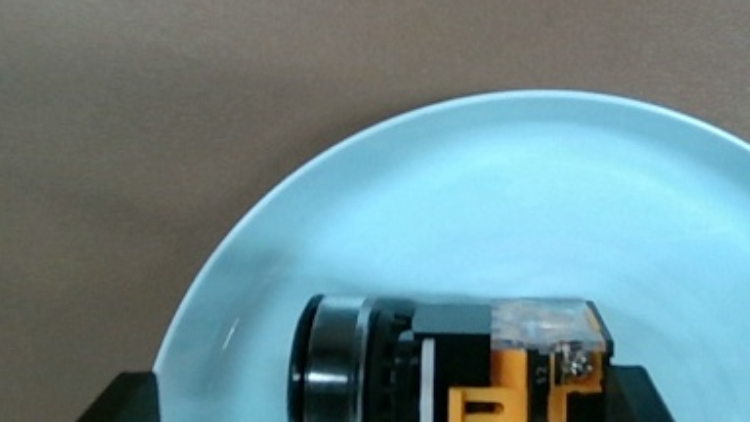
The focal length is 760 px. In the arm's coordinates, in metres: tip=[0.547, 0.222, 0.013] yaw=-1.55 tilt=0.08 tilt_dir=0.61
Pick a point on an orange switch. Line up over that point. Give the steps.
Orange switch: pixel (459, 401)
Where the gripper would land: (388, 384)
Gap right in the image ≈ 0.015 m
Gap up in the image ≈ 0.002 m
Image right, in the arm's axes = (cos(yaw), sin(yaw)) = (cos(-1.55), sin(-1.55)) = (0.021, -1.000)
Image up, in the arm's axes = (-sin(yaw), cos(yaw)) = (1.000, 0.021)
Move = gap right * image right + gap up * image up = 0.015 * (0.021, -1.000) + 0.002 * (1.000, 0.021) = (0.002, -0.015) m
New position = tip + move = (0.547, 0.222) + (0.002, -0.015) = (0.549, 0.207) m
Length of the move = sqrt(0.002^2 + (-0.015)^2) = 0.015 m
Lined up before moving (within 0.02 m)? 0.015 < 0.02, so yes
